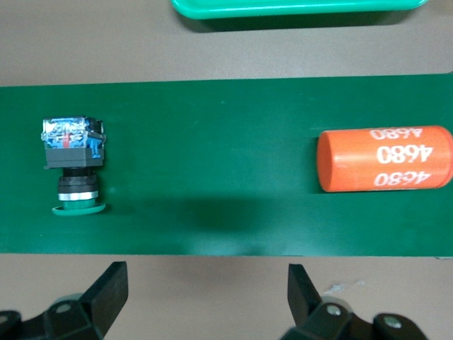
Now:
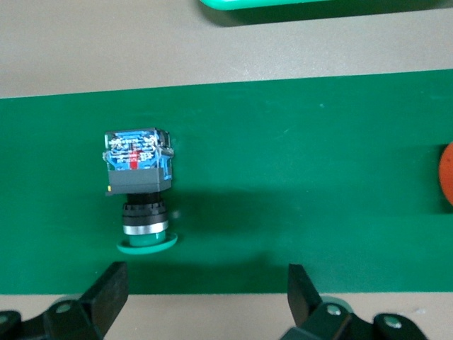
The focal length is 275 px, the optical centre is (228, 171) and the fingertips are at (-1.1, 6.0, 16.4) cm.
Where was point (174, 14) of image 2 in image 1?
[156, 20]
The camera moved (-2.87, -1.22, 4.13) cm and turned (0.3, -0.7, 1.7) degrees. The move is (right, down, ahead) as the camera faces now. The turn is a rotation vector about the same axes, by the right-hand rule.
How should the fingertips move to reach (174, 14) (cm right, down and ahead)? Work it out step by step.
In image 1: (156, 20)
Lens distortion: small
Without the rotation = (156, 20) rotated by (-0.3, 0.7, -1.7) degrees = (155, 24)
Shift in x = 155 - 174 = -19 px
Pixels from centre = 155 - 228 = -73 px
Depth = (focal length * move right - pixels from centre * move ahead) / shift = (275 * (-2.87) - (-73) * 4.13) / (-19) = (-789.25 - (-301.49)) / (-19) = -487.76 / (-19) = 25.7 cm
Right of the camera = (x - centre x) * depth / focal length = (174 - 228) * 25.7 / 275 = -5.0 cm
Down from the camera = (y - centre y) * depth / focal length = (14 - 171) * 25.7 / 275 = -14.7 cm
From the fingertips = (right, down, depth) - fingertips = (-5.0, -14.7, 25.7) - (-1.1, 6.0, 16.4) = (-3.9, -20.7, 9.3) cm
If I closed now, would that point be between the fingertips? no
